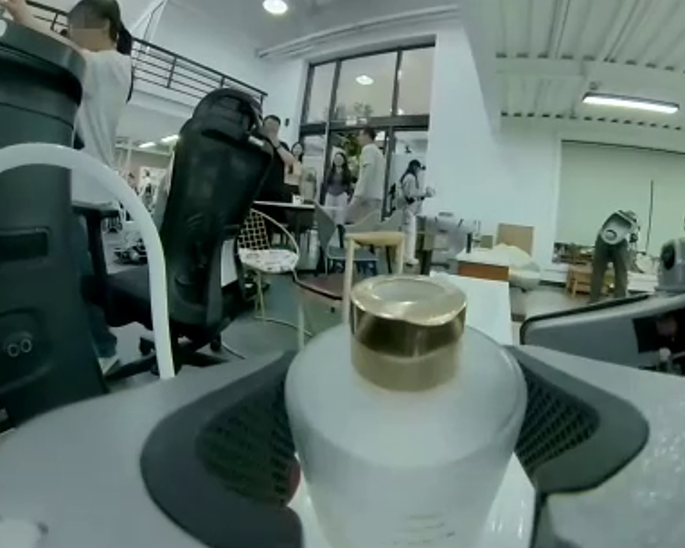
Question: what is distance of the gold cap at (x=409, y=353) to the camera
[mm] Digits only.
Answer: 61

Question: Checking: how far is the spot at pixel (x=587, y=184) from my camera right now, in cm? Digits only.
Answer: 317.9

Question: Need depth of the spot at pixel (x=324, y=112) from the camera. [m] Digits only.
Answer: 5.670

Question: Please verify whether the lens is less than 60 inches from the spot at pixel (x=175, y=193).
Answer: Yes

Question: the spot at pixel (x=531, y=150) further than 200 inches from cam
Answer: No

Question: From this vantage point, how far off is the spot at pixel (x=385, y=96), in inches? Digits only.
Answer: 190.7

